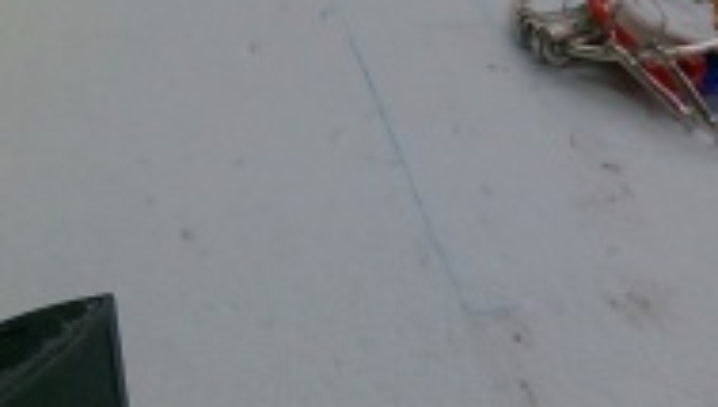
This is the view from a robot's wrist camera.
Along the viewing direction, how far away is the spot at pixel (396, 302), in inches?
About 7.5 inches.

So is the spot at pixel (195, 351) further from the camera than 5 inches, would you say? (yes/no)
Yes.

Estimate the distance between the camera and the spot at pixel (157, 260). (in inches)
About 7.8 inches.

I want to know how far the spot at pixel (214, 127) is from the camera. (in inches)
About 9.4 inches.

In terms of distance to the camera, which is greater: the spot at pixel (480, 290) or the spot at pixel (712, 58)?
The spot at pixel (712, 58).

